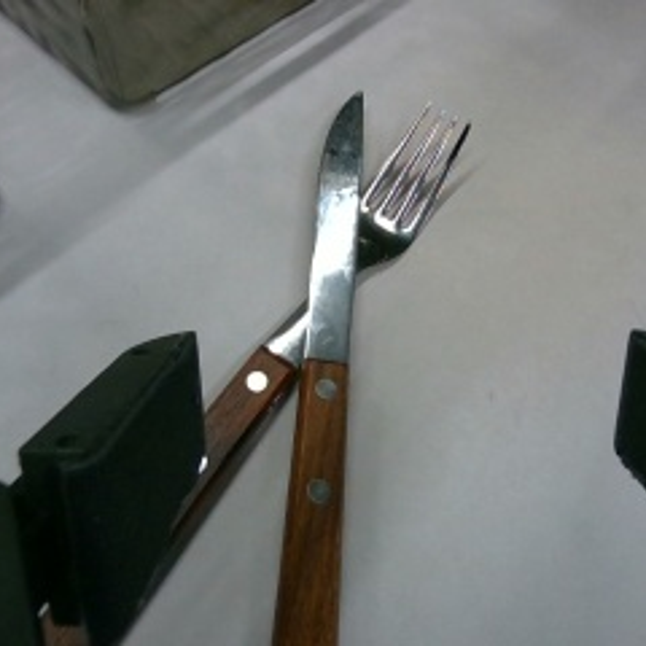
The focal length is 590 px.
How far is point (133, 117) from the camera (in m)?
0.204
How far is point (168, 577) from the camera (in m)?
0.146
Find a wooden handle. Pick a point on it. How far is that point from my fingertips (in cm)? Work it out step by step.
Where the fingertips would meet: at (415, 363), depth ≈ 11.4 cm
Wooden handle: at (308, 563), depth ≈ 14.4 cm
Forward = object depth − fingertip depth = 14.4 − 11.4 = 3.0 cm
Right of the fingertips ≈ -2.4 cm
Down from the fingertips ≈ 5.2 cm
Straight-line distance = √(forward² + right² + down²) = √(3.0² + (-2.4)² + 5.2²) = 6.5 cm
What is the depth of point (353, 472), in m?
0.165
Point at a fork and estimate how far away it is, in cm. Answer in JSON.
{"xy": [399, 197], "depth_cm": 20.7}
